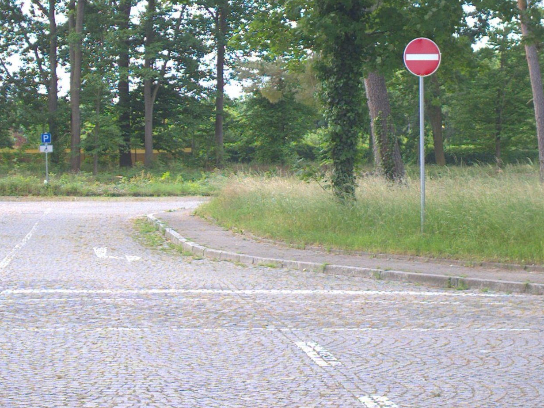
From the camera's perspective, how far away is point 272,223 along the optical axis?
29.6 m

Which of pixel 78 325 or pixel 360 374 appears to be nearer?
pixel 360 374

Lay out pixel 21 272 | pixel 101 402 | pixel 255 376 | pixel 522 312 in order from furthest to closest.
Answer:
pixel 21 272, pixel 522 312, pixel 255 376, pixel 101 402

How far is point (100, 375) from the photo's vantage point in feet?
35.0

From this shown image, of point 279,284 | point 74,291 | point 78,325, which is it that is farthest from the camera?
point 279,284

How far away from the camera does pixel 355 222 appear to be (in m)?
25.6

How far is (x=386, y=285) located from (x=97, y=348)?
7.75 metres

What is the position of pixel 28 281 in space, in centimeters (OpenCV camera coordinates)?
(-305, 97, 1897)

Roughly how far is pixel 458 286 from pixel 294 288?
96.7 inches

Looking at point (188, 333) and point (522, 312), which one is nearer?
point (188, 333)

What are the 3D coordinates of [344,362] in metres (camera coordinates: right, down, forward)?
(0.55, 1.20, 11.56)

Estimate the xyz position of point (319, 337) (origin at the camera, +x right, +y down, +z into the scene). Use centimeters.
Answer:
(41, 114, 1313)

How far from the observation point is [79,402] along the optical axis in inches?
370

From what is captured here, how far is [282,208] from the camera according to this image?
30806mm

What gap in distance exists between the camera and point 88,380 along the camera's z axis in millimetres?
10352

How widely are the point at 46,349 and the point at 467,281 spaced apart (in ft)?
29.6

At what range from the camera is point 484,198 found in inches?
886

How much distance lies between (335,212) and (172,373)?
15.8 meters

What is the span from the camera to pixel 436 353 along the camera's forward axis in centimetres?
1212

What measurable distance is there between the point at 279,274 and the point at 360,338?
8.01m

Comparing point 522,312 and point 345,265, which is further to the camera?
point 345,265

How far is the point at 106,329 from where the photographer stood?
1361 centimetres

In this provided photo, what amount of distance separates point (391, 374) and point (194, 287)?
7.86 metres
